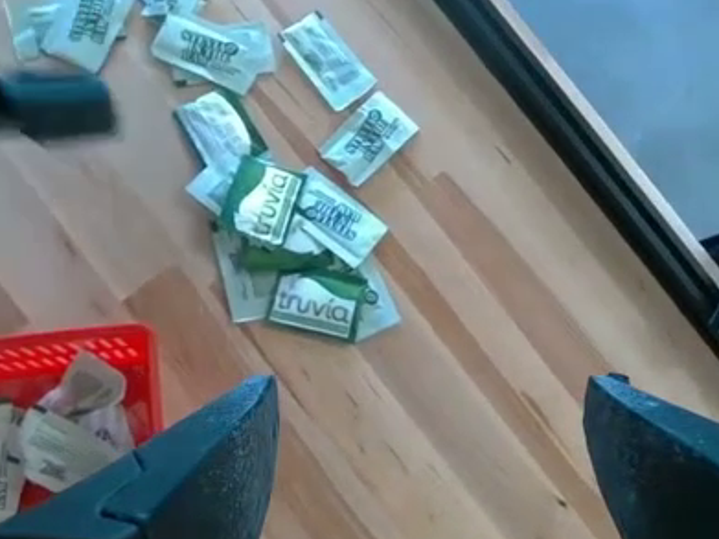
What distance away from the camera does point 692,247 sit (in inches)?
14.87

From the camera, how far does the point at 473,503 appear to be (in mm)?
342

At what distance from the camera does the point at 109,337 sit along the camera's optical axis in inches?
11.30

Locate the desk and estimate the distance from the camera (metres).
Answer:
(523, 444), 0.353 metres

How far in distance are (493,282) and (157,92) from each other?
0.774 feet

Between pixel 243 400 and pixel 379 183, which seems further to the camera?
pixel 379 183

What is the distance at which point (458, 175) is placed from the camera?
0.38m

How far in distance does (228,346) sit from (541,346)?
0.19 meters

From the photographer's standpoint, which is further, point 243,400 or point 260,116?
point 260,116

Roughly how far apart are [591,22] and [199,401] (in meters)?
1.34

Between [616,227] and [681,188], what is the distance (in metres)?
1.06

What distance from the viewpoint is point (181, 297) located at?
34.5cm

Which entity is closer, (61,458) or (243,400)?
(243,400)

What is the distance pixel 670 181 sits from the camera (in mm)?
1290

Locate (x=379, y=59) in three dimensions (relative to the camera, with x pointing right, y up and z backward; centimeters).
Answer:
(1.4, 13.5, -39.0)

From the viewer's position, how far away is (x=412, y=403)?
0.35 metres

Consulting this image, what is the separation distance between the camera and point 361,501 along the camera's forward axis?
1.097ft

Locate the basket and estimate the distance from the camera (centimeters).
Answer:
(4, 378), 31.7 centimeters

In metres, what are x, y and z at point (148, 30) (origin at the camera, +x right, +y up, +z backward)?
(-0.129, 0.146, -0.374)
